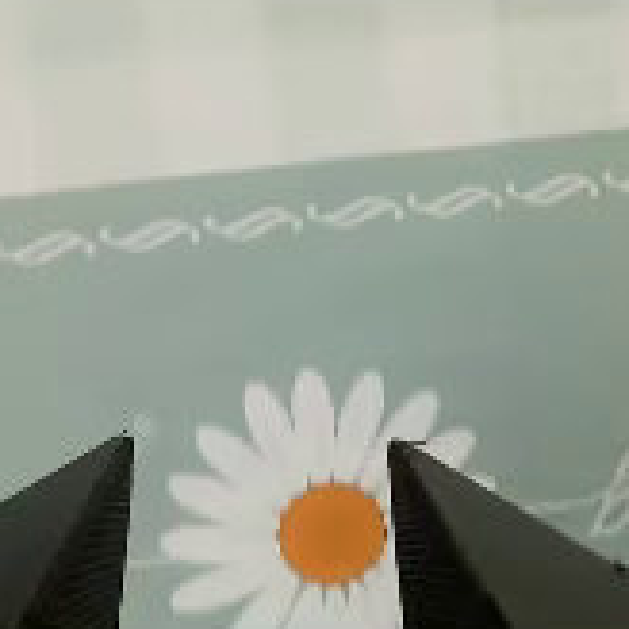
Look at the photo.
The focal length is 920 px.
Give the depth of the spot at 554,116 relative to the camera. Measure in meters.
about 0.320 meters

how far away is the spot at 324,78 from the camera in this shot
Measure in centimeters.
about 30.7 centimeters

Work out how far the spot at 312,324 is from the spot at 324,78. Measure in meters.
about 0.082 meters

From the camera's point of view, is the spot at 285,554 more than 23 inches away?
no

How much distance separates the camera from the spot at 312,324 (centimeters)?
about 31.3 centimeters

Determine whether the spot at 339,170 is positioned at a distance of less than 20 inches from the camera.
yes

